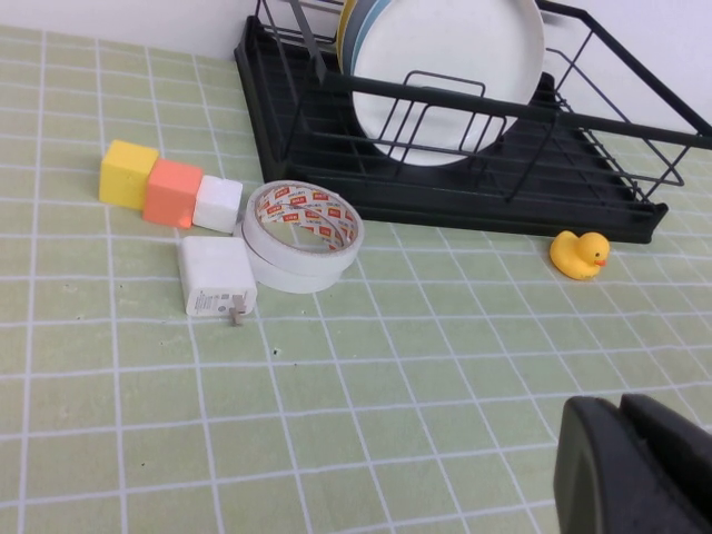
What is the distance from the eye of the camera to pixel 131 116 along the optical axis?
0.612 meters

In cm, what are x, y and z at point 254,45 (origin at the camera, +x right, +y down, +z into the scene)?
(-10.5, -24.8, 72.4)

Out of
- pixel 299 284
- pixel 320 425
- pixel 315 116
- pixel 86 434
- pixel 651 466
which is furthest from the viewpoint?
pixel 315 116

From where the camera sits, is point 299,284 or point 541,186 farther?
point 541,186

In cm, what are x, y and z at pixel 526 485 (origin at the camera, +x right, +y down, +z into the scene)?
(11.3, 13.6, 43.9)

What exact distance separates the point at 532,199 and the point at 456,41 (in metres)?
0.170

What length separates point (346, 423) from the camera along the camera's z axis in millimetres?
432

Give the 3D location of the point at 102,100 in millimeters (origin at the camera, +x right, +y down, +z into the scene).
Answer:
(-226, -160, 616)

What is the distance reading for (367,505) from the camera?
39.3 centimetres

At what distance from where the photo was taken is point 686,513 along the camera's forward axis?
77mm

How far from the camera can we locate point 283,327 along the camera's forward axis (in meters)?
0.477

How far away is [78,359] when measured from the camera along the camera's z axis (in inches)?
16.09

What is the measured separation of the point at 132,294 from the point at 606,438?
40.8 centimetres

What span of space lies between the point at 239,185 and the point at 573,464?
1.512 feet

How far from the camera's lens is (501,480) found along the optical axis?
43.5cm

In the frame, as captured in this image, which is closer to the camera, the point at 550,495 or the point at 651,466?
the point at 651,466

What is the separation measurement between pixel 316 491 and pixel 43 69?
0.474 m

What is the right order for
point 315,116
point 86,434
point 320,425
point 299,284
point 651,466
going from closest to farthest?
1. point 651,466
2. point 86,434
3. point 320,425
4. point 299,284
5. point 315,116

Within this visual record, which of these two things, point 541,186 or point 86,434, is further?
point 541,186

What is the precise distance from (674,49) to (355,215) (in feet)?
2.054

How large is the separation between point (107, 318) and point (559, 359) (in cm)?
34.3

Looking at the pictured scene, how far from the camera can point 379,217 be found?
60.2 cm

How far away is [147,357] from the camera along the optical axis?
42.5 cm
